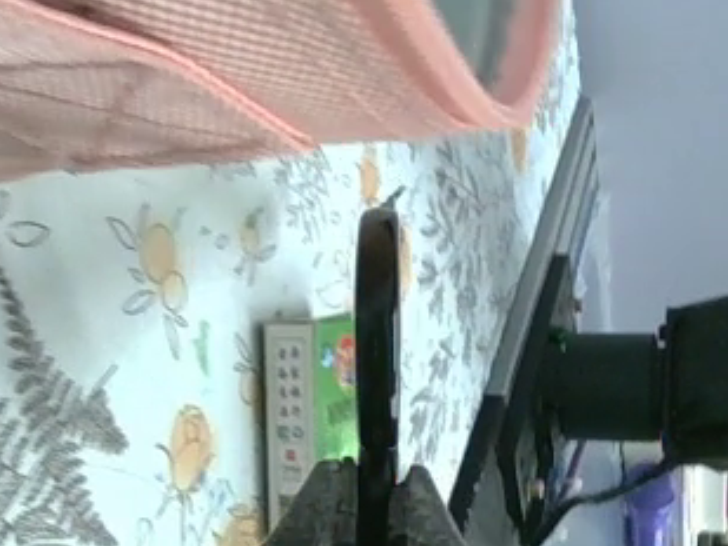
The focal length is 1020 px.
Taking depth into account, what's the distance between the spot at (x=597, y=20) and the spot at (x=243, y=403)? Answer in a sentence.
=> The spot at (x=243, y=403) lies at a distance from the spot at (x=597, y=20) of about 61.2 cm.
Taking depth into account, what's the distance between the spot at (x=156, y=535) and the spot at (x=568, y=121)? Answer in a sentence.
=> The spot at (x=568, y=121) lies at a distance from the spot at (x=156, y=535) of about 60.2 cm.
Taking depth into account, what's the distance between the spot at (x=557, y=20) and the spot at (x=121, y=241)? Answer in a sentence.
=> The spot at (x=121, y=241) lies at a distance from the spot at (x=557, y=20) of about 9.6 cm.
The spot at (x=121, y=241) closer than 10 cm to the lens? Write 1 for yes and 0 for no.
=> 0
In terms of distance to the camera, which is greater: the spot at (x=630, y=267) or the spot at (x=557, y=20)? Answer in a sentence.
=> Of the two, the spot at (x=630, y=267) and the spot at (x=557, y=20), the farther is the spot at (x=630, y=267).
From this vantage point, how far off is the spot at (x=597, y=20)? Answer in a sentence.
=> From where the picture was taken, the spot at (x=597, y=20) is about 78.0 cm away.
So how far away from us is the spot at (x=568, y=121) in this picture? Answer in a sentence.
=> The spot at (x=568, y=121) is at a depth of 75.5 cm.
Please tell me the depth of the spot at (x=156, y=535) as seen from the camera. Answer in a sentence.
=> In camera coordinates, the spot at (x=156, y=535) has a depth of 21.0 cm.
